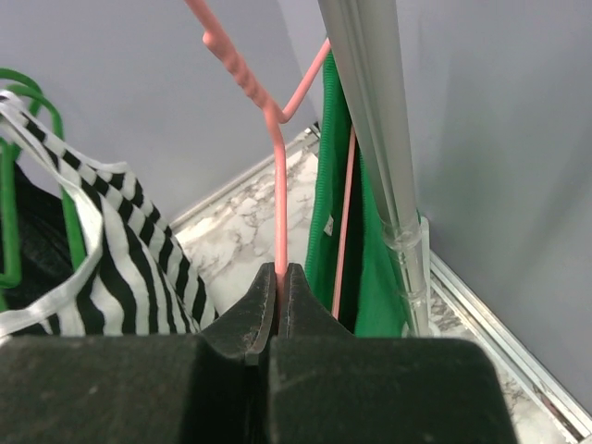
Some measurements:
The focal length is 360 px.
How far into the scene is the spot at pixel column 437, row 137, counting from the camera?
The depth is 41.7cm.
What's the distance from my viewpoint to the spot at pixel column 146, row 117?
It's roughly 57.9cm from the lens.
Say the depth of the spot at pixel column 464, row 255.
I'd estimate 52.9cm.
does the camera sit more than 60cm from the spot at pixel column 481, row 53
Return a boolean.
false
